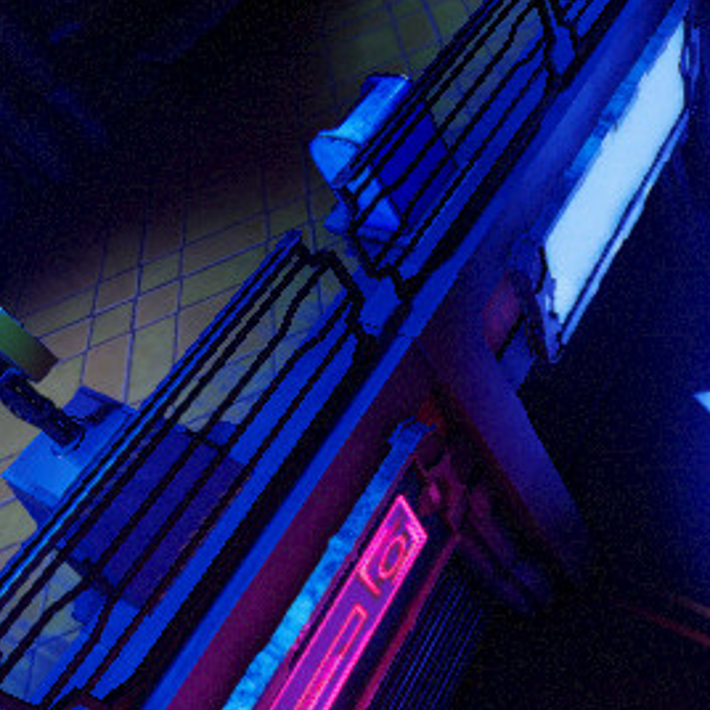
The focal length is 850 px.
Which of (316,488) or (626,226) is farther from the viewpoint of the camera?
(626,226)

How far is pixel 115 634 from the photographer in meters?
6.29

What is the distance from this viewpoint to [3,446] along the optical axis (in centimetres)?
802

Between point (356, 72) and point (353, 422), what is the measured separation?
502 centimetres

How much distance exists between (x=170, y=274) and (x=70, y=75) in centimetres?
366

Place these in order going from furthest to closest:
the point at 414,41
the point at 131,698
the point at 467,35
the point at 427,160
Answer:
the point at 414,41
the point at 427,160
the point at 467,35
the point at 131,698

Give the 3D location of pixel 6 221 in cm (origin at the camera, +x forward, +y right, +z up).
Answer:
(1047, -382, 165)

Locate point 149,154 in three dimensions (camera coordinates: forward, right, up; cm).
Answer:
(1015, -228, 239)

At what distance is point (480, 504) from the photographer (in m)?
8.02

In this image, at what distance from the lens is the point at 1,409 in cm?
835

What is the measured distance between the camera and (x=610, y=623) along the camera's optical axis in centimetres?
931

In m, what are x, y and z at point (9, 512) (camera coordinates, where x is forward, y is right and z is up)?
(7.50, -2.51, -1.07)

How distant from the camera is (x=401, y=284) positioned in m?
6.25

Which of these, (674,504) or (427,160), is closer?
(427,160)

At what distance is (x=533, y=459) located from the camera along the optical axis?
7.96m

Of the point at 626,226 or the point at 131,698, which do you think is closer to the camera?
the point at 131,698

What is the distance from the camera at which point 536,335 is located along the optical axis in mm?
7221

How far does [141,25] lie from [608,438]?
7927 mm

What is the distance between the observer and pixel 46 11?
10.2 metres

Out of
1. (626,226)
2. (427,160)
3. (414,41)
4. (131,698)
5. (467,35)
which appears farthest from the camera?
(414,41)

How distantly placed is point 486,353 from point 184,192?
412 centimetres

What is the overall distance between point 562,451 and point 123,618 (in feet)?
18.7

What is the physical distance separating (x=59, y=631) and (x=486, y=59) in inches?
242
